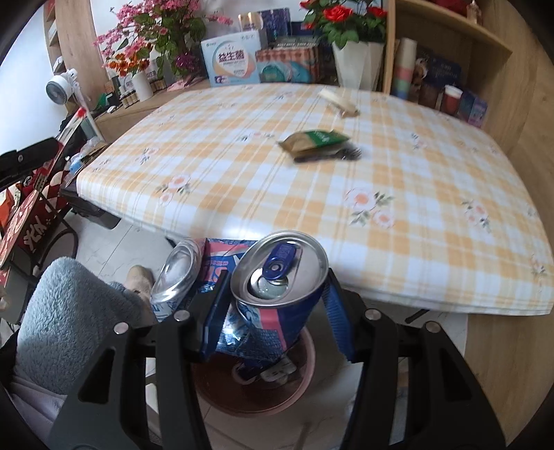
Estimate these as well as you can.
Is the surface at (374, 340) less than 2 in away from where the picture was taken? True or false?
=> False.
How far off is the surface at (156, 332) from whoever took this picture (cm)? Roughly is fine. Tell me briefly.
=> The surface at (156, 332) appears at a camera distance of 6 cm.
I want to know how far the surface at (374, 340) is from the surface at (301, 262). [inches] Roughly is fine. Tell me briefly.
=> The straight-line distance between the surface at (374, 340) and the surface at (301, 262) is 2 in.
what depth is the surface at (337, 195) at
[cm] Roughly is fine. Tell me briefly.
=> In this image, the depth of the surface at (337, 195) is roughly 26 cm.
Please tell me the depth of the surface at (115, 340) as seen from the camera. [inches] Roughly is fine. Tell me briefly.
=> The z-distance from the camera to the surface at (115, 340) is 2 in.
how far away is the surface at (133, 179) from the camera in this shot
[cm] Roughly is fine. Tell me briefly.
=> The camera sees the surface at (133, 179) at a depth of 33 cm.
